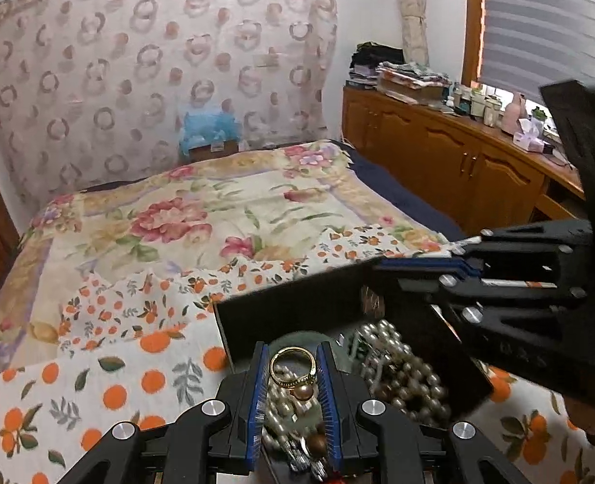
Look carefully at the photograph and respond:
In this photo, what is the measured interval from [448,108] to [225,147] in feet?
4.338

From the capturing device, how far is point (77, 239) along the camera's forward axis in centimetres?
80.7

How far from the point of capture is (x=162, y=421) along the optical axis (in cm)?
15.9

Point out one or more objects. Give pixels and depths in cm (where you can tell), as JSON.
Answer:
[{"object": "gold ring", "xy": [292, 367]}, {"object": "wooden cabinet", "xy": [439, 156], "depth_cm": 139.6}, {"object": "black open box", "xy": [294, 309], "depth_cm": 20.0}, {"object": "floral bedspread", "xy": [207, 209], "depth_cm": 93.8}]

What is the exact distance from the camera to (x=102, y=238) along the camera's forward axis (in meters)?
0.823

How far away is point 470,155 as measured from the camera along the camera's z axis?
1.214 meters

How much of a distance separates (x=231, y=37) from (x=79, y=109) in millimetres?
1020

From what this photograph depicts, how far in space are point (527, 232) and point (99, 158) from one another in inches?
80.16

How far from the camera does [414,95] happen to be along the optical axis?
1.447 m

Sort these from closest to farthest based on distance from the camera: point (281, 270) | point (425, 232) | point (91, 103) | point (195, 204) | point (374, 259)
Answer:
1. point (374, 259)
2. point (281, 270)
3. point (425, 232)
4. point (195, 204)
5. point (91, 103)

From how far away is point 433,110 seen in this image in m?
1.389

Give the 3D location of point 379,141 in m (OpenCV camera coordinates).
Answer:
(0.534, -0.672, 1.842)

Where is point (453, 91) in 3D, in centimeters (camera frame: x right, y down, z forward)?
(96.5, -97.5, 151.4)

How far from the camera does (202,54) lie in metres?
1.505

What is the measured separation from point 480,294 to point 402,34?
2.228 meters

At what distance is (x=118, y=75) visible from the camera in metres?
1.327

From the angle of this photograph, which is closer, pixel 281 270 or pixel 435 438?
pixel 435 438

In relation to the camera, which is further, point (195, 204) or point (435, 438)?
point (195, 204)
